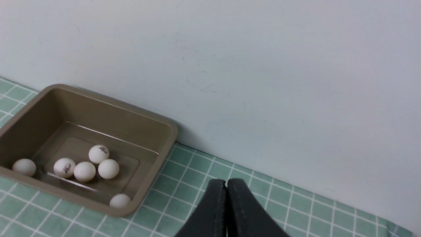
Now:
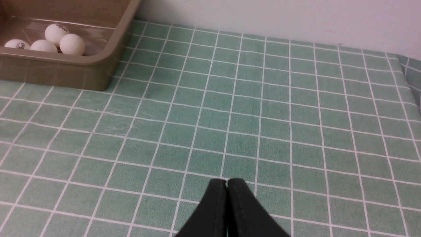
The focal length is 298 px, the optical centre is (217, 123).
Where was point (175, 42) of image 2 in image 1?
[193, 171]
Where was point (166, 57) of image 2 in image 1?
[183, 187]
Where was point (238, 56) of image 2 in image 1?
hidden
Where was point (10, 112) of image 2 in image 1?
[47, 226]
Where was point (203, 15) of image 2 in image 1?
[222, 151]
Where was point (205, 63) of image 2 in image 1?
hidden
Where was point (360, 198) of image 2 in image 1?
out of view
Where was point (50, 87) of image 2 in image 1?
[81, 206]
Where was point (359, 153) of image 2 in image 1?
out of view
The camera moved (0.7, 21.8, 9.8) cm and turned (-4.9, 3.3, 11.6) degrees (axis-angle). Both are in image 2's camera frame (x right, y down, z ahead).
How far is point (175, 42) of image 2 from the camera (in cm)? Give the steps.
Match in image 1: (193, 171)
Lens distortion: small
Without the rotation = (193, 171) rotated by (4.9, -3.3, -11.6) degrees = (184, 151)
Parallax in y = 151 − 42 = 109 px
Pixels from centre = 151 − 123 = 28 px
Depth = (focal length × move down − pixels from centre × move ahead) ÷ parallax = (298 × 21.8 − 28 × 9.8) ÷ 109 = (6496.4 − 274.4) ÷ 109 = 6222 ÷ 109 = 57.1 cm
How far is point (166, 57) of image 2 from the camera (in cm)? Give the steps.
Match in image 1: (183, 187)
Lens distortion: small
Without the rotation = (183, 187) rotated by (4.9, -3.3, -11.6) degrees = (177, 168)
Parallax in y = 168 − 57 = 111 px
Pixels from centre = 168 − 123 = 45 px
Depth = (focal length × move down − pixels from centre × move ahead) ÷ parallax = (298 × 21.8 − 45 × 9.8) ÷ 111 = (6496.4 − 441) ÷ 111 = 6055.4 ÷ 111 = 54.6 cm
